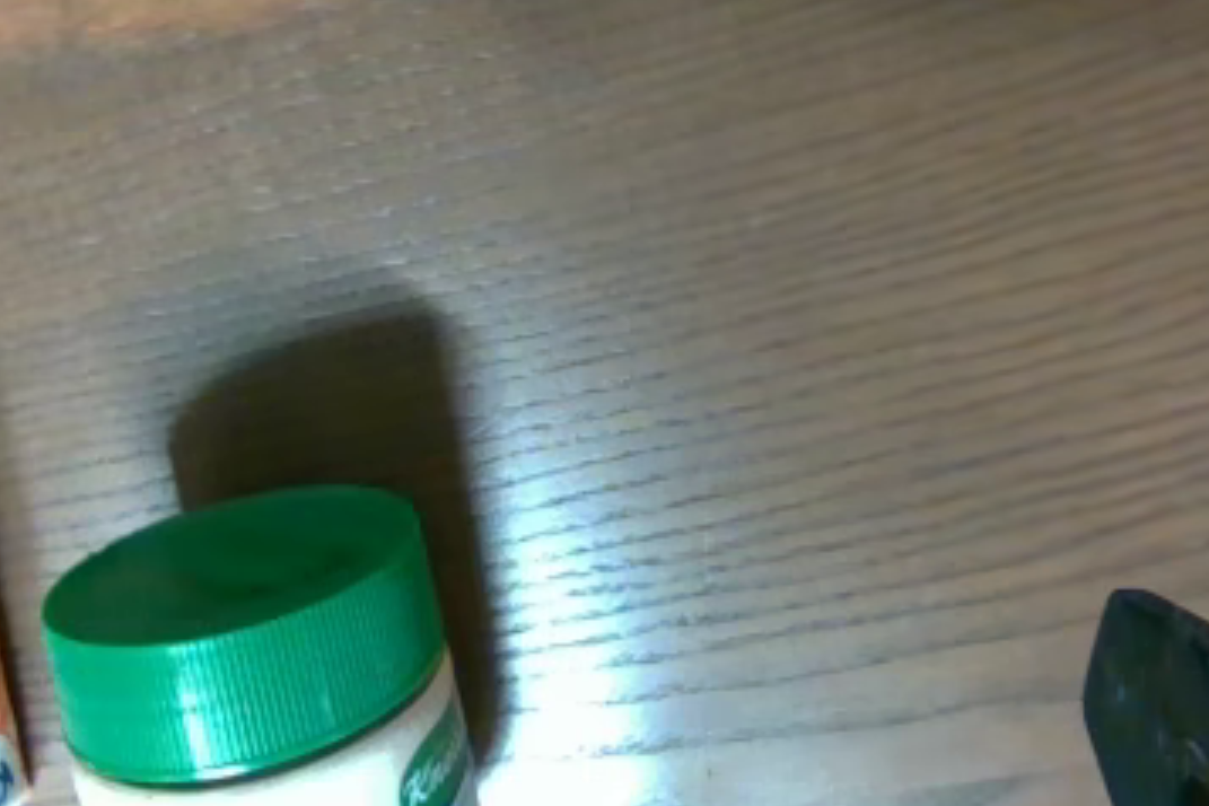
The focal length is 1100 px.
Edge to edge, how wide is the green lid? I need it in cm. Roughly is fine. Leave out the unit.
6
